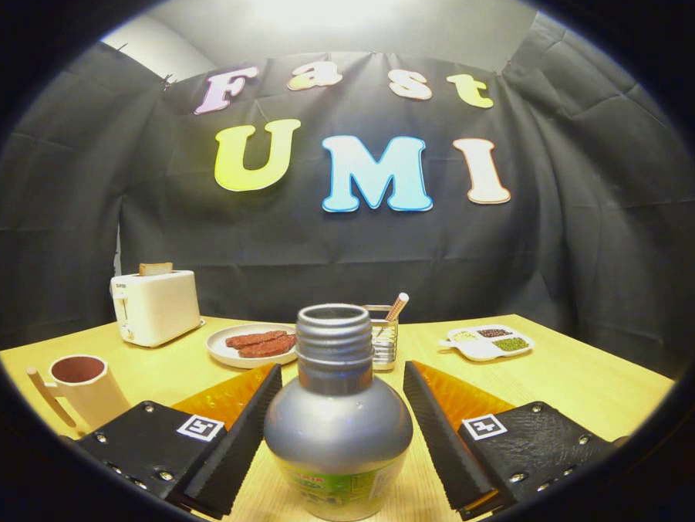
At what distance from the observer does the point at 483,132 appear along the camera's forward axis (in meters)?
0.730

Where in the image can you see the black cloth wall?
(615, 234)

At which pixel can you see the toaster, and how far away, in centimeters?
(155, 306), 38.5 centimeters

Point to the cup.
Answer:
(84, 392)

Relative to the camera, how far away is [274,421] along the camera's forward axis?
0.085 meters

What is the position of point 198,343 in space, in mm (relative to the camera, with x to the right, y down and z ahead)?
(-294, 185, 413)

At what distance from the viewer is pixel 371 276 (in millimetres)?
709

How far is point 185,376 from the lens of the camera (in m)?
0.272

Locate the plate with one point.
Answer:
(230,352)

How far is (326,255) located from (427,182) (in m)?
0.402

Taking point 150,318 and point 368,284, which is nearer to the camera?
point 150,318

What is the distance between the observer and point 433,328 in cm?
54.7

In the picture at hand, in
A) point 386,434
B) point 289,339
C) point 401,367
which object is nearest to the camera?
point 386,434

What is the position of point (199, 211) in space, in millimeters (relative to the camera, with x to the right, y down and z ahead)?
(-496, -195, 733)

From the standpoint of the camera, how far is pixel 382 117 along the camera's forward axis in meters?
0.739

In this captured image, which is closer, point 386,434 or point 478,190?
point 386,434

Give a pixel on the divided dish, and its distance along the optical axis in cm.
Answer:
(487, 342), 40.4 cm

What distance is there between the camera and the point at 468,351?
37.3 centimetres

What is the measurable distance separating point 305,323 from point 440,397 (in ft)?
0.252

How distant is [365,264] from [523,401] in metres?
0.565

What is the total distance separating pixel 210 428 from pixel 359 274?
655 mm

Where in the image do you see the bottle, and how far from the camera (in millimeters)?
(338, 427), 76 millimeters

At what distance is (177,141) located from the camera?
2.476ft
